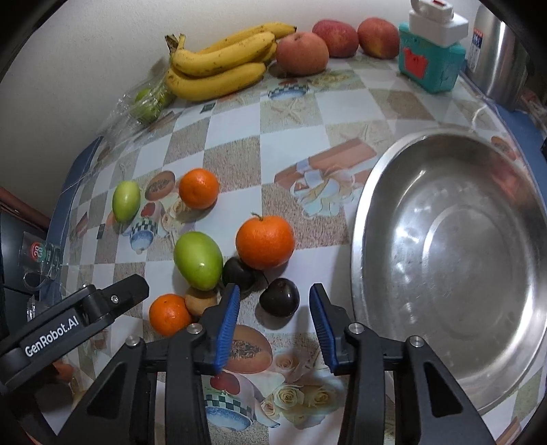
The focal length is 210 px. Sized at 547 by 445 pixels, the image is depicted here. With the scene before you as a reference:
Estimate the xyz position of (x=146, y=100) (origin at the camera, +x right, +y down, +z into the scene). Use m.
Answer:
(-0.212, -0.227, 0.250)

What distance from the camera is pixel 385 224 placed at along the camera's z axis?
13.3 cm

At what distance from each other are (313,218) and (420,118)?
0.173 m

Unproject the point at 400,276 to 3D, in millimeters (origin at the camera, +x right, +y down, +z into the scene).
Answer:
(92, 29, 129)

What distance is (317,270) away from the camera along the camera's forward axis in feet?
0.486

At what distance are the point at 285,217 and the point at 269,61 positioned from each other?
0.277m

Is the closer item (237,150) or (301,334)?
(301,334)

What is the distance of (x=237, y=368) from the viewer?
138 mm

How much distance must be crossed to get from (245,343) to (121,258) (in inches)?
7.36

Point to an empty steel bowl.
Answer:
[454, 259]

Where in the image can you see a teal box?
(430, 65)

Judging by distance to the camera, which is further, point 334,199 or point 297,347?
point 334,199

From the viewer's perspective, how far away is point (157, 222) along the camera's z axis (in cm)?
20.7

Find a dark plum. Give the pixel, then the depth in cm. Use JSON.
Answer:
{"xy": [279, 296], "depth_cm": 13.0}

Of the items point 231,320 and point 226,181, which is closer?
point 231,320

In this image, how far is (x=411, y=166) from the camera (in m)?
0.133

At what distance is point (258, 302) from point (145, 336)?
0.431 ft

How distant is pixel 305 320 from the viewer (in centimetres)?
13.9

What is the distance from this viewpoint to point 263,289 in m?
0.154

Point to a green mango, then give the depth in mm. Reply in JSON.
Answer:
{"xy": [198, 259], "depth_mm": 134}

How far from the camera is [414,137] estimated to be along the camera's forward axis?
124 mm
